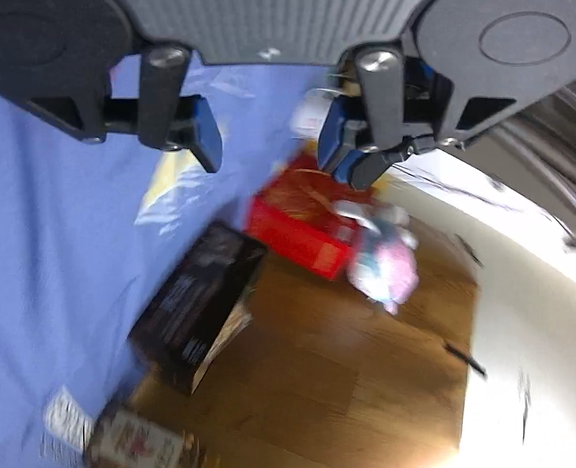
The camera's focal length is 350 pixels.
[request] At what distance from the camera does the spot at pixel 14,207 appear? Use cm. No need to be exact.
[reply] About 13 centimetres.
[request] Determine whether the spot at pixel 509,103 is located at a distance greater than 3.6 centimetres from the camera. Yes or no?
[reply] Yes.
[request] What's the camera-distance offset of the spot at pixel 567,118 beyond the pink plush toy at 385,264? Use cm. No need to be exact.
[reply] About 117 centimetres.
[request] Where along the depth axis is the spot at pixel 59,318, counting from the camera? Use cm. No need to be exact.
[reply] About 19 centimetres.
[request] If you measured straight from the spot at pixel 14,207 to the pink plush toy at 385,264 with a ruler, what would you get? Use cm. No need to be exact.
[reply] About 57 centimetres.
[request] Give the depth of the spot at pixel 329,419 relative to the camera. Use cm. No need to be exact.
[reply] About 51 centimetres.
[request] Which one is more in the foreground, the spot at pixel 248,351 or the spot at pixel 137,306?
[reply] The spot at pixel 137,306.
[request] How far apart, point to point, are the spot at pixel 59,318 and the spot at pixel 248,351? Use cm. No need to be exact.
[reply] About 40 centimetres.
